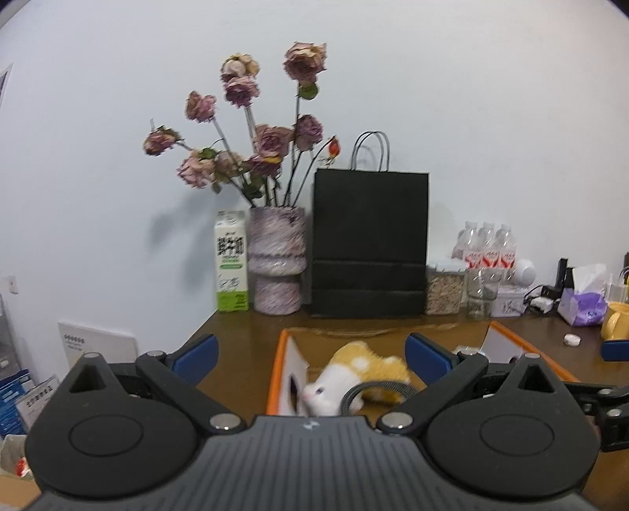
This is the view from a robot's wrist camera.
Input: The yellow-and-white plush cat doesn't move. Which direction in the frame, up or down, does the milk carton at column 232, row 261 have to travel to reach it?
Output: down
Input: In this wrist-camera image, is the yellow-and-white plush cat farther from the camera than the milk carton at column 232, row 261 or closer to it?
Output: closer
Input: What displacement of the milk carton at column 232, row 261, in camera-frame left/right, up/down and forward/back, would make it coincide with the black paper bag at column 370, row 244? (Unit: inches) Positive means right and up and forward.
Output: (+12.0, +1.5, -1.2)
